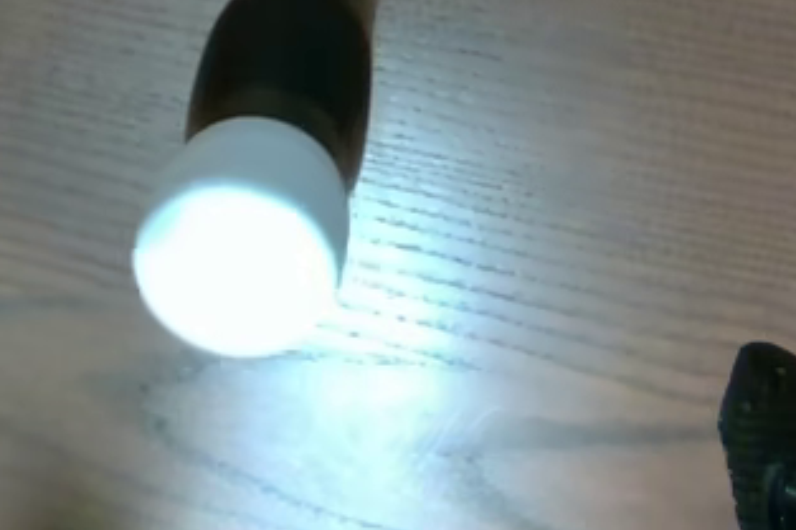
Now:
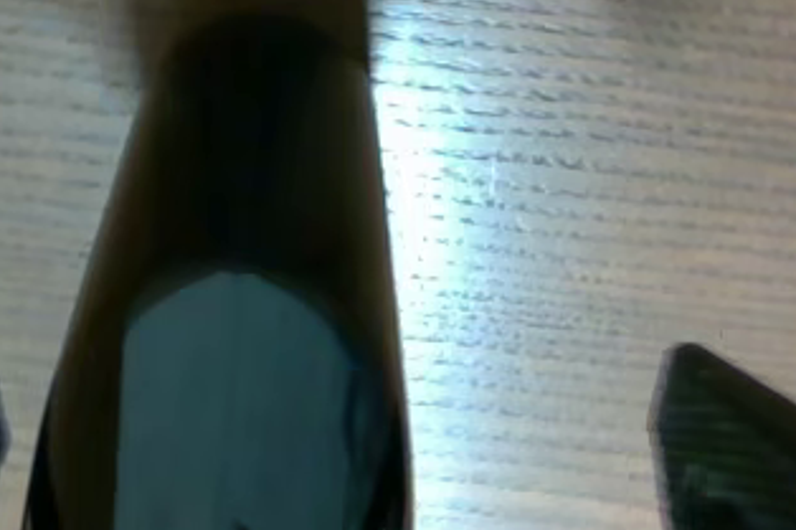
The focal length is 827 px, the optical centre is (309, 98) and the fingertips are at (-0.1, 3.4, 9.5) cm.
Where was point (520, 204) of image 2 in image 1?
[464, 84]
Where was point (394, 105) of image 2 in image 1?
[387, 7]
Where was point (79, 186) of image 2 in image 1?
[193, 50]
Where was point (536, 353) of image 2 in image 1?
[478, 208]
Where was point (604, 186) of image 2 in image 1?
[516, 75]
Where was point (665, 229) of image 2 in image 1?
[555, 111]
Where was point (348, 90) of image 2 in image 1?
out of view
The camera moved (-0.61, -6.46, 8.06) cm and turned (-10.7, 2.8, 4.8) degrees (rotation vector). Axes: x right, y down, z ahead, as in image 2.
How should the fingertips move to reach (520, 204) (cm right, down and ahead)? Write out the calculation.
In image 1: (464, 84)
Lens distortion: small
Corrected for the turn = (464, 84) rotated by (10.7, -2.8, -4.8) degrees = (417, -83)
Shift in y = -83 - 204 = -287 px
Pixels from centre = -83 - 98 = -181 px
Depth = (focal length * move down - pixels from centre * move ahead) / shift = (827 * (-6.46) - (-181) * 8.06) / (-287) = (-5342.42 - (-1458.86)) / (-287) = -3883.56 / (-287) = 13.5 cm
Right of the camera = (x - centre x) * depth / focal length = (520 - 309) * 13.5 / 827 = 3.4 cm
Down from the camera = (y - centre y) * depth / focal length = (204 - 98) * 13.5 / 827 = 1.7 cm
From the fingertips = (right, down, depth) - fingertips = (3.4, 1.7, 13.5) - (-0.1, 3.4, 9.5) = (3.5, -1.7, 4.0) cm
If I closed now, would that point be between the fingertips? no
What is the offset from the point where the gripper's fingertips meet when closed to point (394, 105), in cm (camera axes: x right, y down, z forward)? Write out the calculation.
In image 1: (387, 7)
Lens distortion: small
Corrected for the turn = (387, 7) rotated by (10.7, -2.8, -4.8) degrees = (334, -159)
Shift in y = -159 - 105 = -264 px
Pixels from centre = -159 - 98 = -257 px
Depth = (focal length * move down - pixels from centre * move ahead) / shift = (827 * (-6.46) - (-257) * 8.06) / (-264) = (-5342.42 - (-2071.42)) / (-264) = -3271 / (-264) = 12.4 cm
Right of the camera = (x - centre x) * depth / focal length = (394 - 309) * 12.4 / 827 = 1.3 cm
Down from the camera = (y - centre y) * depth / focal length = (105 - 98) * 12.4 / 827 = 0.1 cm
From the fingertips = (right, down, depth) - fingertips = (1.3, 0.1, 12.4) - (-0.1, 3.4, 9.5) = (1.4, -3.3, 2.9) cm
If I closed now, would that point be between the fingertips? no
